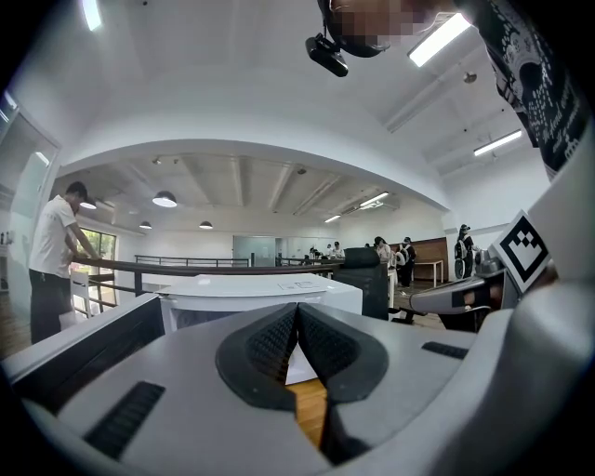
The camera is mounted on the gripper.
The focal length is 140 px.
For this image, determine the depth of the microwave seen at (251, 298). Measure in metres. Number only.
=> 0.236
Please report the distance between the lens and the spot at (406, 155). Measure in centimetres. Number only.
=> 214.6
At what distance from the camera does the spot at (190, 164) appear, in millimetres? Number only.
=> 2777
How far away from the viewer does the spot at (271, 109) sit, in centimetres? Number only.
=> 129.9
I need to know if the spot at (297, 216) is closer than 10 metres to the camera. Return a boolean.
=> True
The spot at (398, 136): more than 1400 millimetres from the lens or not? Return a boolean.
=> True
